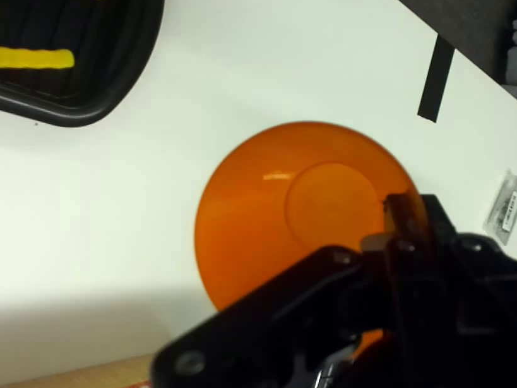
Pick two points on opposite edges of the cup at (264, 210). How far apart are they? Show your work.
Physical span ~ 8.6 cm
Opposite edges: (194, 241), (391, 154)
Span in the image = sqrt((391 - 194)**2 + (241 - 154)**2) = 215 px
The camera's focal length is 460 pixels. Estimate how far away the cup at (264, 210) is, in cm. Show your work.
Distance from the camera = focal length * physical span / span in the image = 460 * 8.6 / 215 = 18.4 cm
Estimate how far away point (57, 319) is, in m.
0.352
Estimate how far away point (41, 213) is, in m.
0.331
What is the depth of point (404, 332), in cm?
8.7
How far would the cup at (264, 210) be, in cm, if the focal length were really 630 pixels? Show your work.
Distance from the camera = focal length * physical span / span in the image = 630 * 8.6 / 215 = 25.2 cm
